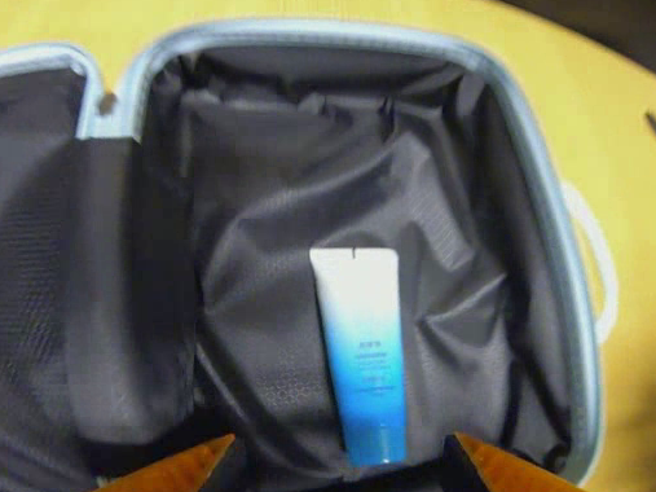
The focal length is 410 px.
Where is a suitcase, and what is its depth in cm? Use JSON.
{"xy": [541, 181], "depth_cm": 19.5}
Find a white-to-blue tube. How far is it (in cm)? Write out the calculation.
Position in the image: (361, 354)
Endpoints: (328, 358), (404, 354)
Span in the image = √((404 − 328)² + (358 − 354)²) = 76 px
Physical span ≈ 3.9 cm
Distance from the camera = focal length × physical span ÷ span in the image = 410 × 3.9 ÷ 76 = 21.0 cm
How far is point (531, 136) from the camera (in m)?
0.199
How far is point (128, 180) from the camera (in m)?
0.143
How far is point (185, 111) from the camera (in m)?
0.200
